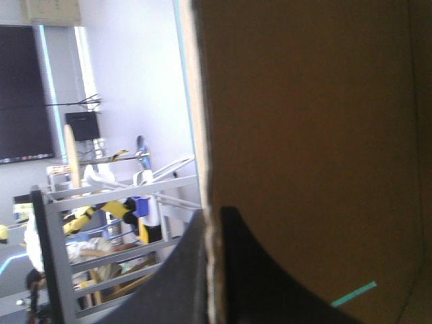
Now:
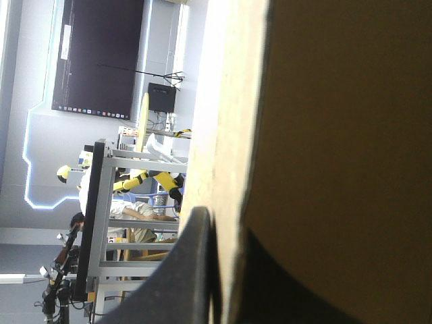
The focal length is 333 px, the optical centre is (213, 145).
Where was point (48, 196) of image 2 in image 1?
out of view
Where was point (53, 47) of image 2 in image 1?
out of view
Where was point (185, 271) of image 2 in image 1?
on the gripper
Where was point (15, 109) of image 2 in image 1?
out of view
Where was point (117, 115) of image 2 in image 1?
[40, 156]
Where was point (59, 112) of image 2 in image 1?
out of view
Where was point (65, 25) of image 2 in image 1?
out of view
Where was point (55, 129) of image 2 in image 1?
out of view
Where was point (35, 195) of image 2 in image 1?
out of view
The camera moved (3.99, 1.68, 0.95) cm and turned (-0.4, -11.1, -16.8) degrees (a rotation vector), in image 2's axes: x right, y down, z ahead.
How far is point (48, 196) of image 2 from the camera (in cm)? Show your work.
Match in image 1: out of view, so can't triangulate
Estimated depth ≈ 500.7 cm
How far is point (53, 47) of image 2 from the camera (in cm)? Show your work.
Match in image 1: out of view, so can't triangulate
Estimated depth ≈ 478.2 cm
